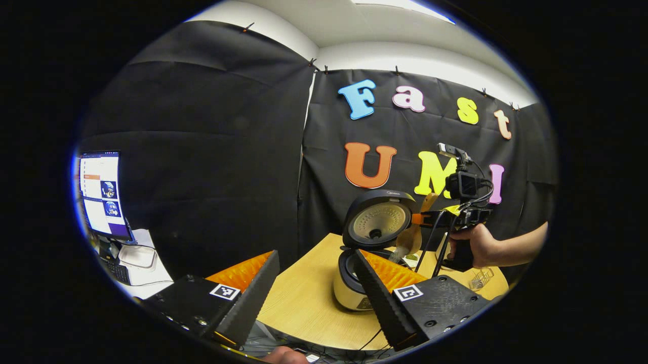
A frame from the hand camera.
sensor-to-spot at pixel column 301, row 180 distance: 1.07 m
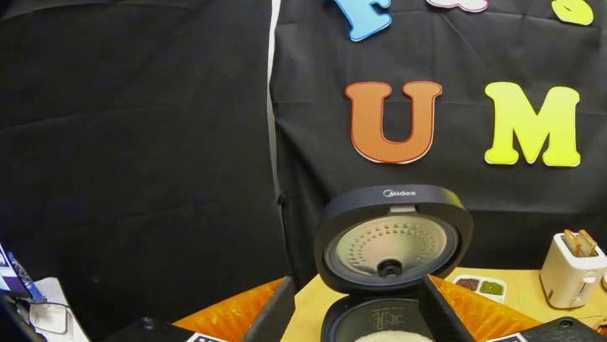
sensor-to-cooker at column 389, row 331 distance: 0.39 m
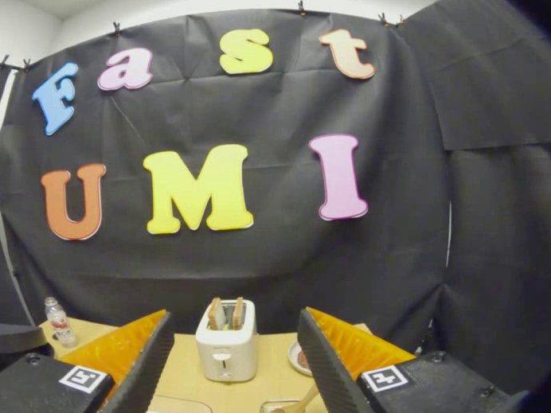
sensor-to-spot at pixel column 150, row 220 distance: 0.77 m
